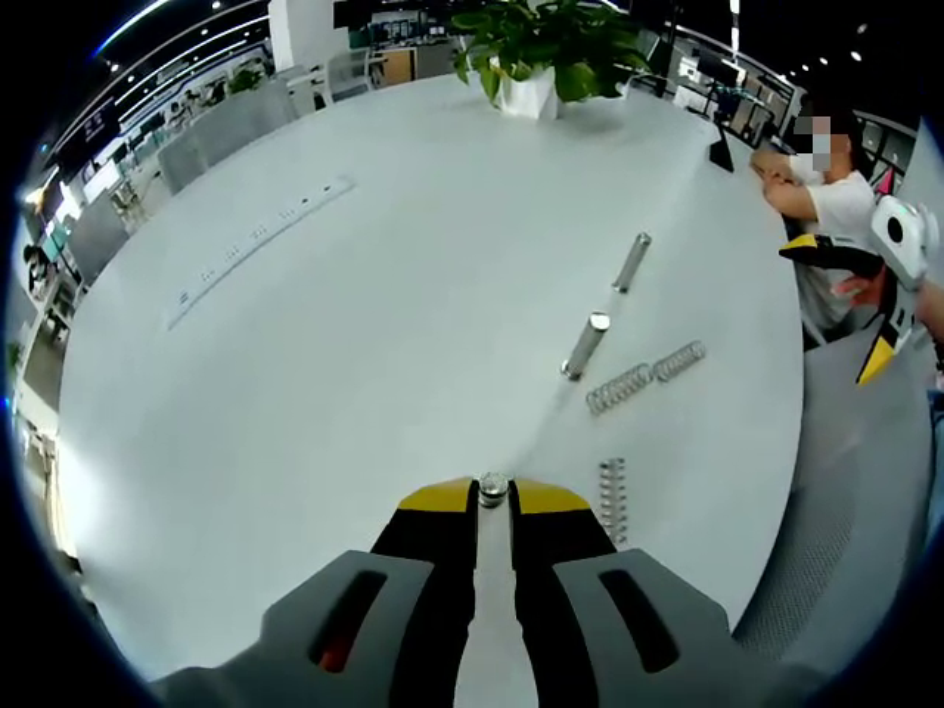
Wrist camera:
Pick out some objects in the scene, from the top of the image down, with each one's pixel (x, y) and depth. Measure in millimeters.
metal coil spring: [671, 366]; 200 mm
metal coil spring: [605, 397]; 190 mm
metal coil spring: [612, 511]; 156 mm

